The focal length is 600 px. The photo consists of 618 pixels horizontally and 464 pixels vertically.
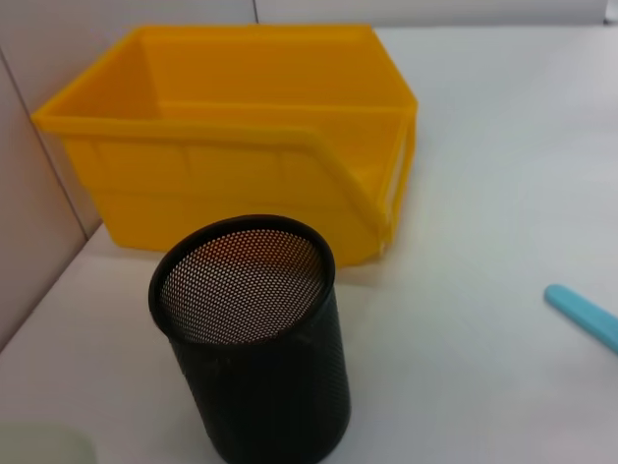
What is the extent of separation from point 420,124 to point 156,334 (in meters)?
0.298

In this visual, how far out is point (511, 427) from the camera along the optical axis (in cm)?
30.4

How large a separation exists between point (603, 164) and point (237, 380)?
348 mm

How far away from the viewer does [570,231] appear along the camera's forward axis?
1.337ft

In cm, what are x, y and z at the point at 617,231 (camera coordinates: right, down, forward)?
(20.4, 0.0, 40.2)

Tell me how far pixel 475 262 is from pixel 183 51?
0.267 metres

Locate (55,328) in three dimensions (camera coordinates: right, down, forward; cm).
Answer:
(-16.7, 6.4, 39.7)

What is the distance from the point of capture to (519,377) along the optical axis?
326 mm

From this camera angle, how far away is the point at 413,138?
44.9cm

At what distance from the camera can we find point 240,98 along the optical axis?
473mm

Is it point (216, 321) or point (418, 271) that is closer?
point (216, 321)

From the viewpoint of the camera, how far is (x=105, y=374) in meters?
0.363

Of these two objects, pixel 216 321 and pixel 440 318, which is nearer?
pixel 216 321

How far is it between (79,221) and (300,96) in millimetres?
194

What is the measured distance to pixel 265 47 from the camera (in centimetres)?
44.0

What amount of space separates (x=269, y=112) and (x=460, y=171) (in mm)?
157

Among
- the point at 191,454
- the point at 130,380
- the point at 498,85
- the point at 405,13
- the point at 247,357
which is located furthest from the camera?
the point at 405,13

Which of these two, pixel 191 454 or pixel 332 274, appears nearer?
pixel 332 274

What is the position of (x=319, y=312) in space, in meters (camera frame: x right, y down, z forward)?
(0.004, 0.033, 0.246)

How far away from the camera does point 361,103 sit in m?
0.449

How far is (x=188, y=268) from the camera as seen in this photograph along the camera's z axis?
291 millimetres

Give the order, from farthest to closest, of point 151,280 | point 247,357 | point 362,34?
1. point 362,34
2. point 151,280
3. point 247,357

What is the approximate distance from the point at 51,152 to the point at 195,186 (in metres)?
0.124
